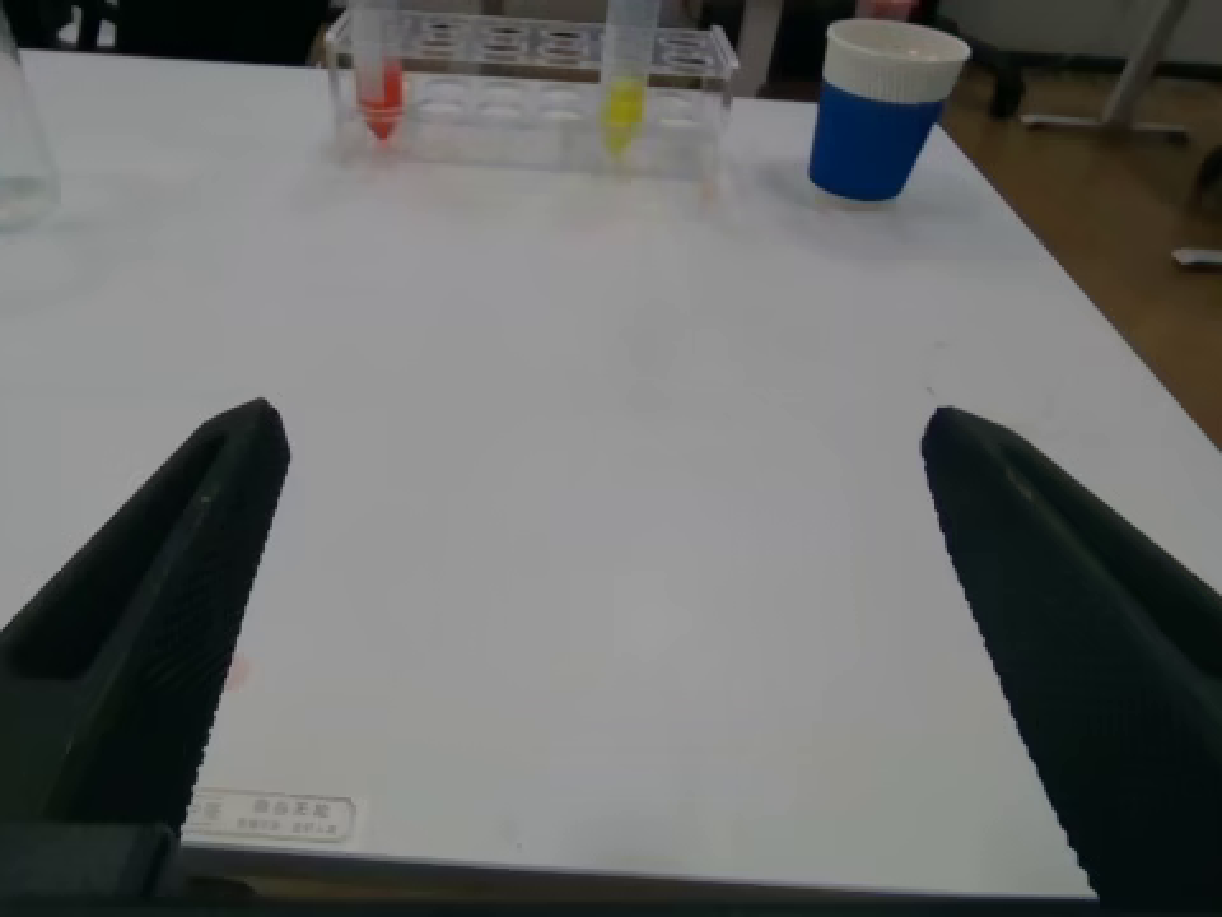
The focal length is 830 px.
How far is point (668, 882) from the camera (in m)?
0.218
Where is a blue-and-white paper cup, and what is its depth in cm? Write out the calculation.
Location: (897, 62)
Endpoints: (821, 103), (937, 119)
Apparent size = sqrt((937 - 821)^2 + (119 - 103)^2) = 117 px
Physical size: about 6.4 cm
Distance = focal length * physical size / apparent size = 830 * 6.4 / 117 = 45.4 cm
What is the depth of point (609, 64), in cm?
48.3
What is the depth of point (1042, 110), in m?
2.830
